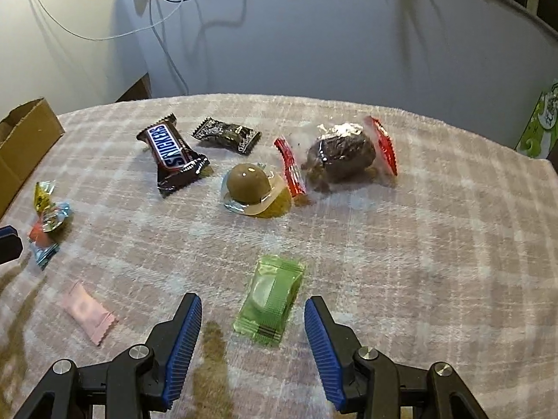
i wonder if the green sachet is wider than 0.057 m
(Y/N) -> N
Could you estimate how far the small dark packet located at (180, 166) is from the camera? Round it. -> 0.19 m
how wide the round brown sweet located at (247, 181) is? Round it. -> 0.03 m
